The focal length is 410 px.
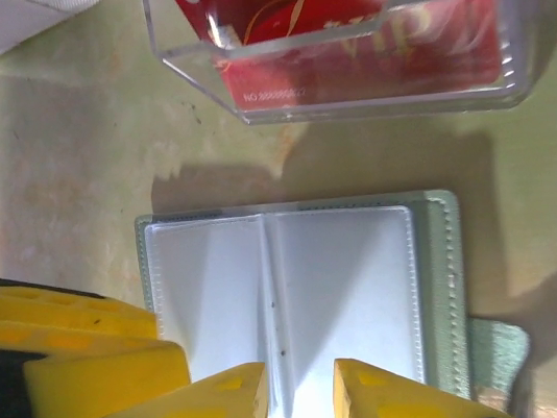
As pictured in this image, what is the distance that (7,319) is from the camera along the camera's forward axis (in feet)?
0.376

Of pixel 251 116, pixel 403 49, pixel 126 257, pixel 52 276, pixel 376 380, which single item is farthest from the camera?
pixel 52 276

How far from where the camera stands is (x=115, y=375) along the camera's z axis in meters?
0.087

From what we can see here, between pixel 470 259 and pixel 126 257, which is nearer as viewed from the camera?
pixel 470 259

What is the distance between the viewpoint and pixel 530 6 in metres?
0.109

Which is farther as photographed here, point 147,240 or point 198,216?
point 147,240

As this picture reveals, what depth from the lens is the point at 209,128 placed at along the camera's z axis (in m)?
0.186

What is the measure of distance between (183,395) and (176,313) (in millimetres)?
129

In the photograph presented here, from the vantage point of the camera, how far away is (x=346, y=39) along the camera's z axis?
0.110m

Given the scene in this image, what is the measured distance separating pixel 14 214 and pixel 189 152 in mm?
206

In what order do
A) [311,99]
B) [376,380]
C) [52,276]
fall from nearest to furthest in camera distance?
1. [376,380]
2. [311,99]
3. [52,276]

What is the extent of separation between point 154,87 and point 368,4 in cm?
13.1

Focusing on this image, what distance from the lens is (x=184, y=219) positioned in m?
0.193

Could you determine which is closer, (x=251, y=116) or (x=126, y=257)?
(x=251, y=116)

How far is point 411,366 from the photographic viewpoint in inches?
5.10

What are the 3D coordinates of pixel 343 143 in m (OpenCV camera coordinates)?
(0.024, -0.024, 0.147)

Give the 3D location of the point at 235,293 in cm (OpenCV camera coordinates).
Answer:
(-1.8, 3.6, 17.2)

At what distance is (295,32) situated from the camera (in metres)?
0.122

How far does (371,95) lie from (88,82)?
182mm

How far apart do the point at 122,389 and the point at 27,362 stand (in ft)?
0.066

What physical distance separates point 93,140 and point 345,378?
219mm

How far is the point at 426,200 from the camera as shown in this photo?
12.7 cm

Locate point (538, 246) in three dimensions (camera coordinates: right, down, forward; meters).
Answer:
(0.074, 0.011, 0.112)
